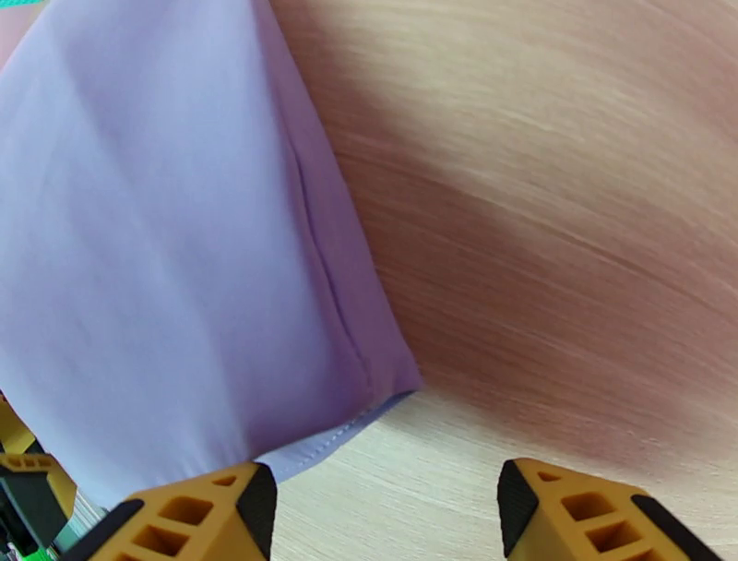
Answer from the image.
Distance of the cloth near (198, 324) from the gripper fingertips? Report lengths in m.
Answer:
Around 0.093 meters, I'd say.
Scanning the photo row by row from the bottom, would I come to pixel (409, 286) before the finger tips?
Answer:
No.
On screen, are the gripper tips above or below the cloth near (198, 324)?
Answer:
The gripper tips appear below the cloth near (198, 324) in the picture.
